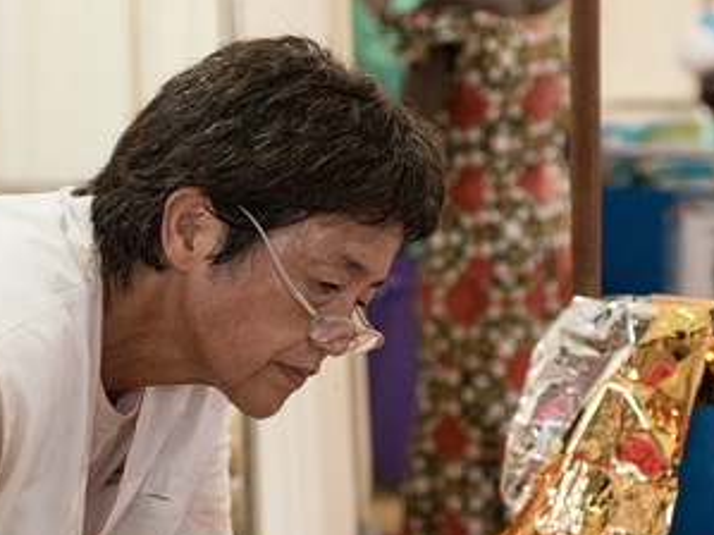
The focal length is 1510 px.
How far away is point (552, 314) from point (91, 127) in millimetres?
1175

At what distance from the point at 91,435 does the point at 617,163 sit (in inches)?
134

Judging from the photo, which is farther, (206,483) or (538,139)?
(538,139)

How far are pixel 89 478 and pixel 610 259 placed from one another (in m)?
3.19

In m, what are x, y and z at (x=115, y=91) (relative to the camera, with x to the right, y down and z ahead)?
(-0.56, -0.41, 3.52)

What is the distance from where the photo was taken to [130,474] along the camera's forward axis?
149cm

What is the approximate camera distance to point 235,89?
1346mm

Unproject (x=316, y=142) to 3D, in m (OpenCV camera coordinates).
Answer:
(-0.04, -0.11, 1.33)

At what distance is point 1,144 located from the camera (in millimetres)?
3714

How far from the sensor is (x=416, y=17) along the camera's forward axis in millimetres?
3352

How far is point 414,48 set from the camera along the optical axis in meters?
3.31

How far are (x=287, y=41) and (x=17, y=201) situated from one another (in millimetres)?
294

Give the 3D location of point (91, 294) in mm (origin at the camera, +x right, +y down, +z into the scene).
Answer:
(-231, 24, 1309)

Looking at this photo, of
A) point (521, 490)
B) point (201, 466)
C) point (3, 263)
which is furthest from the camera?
point (521, 490)

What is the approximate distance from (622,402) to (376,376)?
2509 millimetres

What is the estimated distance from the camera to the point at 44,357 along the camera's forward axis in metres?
1.21

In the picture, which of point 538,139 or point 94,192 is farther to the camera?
point 538,139

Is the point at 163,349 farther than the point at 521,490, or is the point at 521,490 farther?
the point at 521,490

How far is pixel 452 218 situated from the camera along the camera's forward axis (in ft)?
11.0

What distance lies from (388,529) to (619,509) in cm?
263

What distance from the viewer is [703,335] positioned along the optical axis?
5.91 ft

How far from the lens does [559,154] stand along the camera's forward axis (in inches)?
133

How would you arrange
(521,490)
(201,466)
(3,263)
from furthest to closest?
(521,490) > (201,466) > (3,263)
